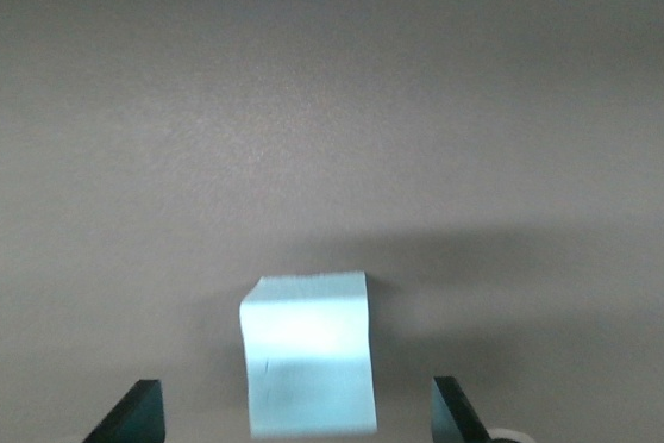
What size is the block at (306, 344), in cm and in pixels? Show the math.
Physical span ≈ 7.8 cm
Opposite edges: (301, 276), (313, 434)
Span in pixels = √((313 − 301)² + (434 − 276)²) = 158 px
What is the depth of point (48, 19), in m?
0.248
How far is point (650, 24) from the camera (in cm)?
23.9
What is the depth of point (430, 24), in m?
0.242
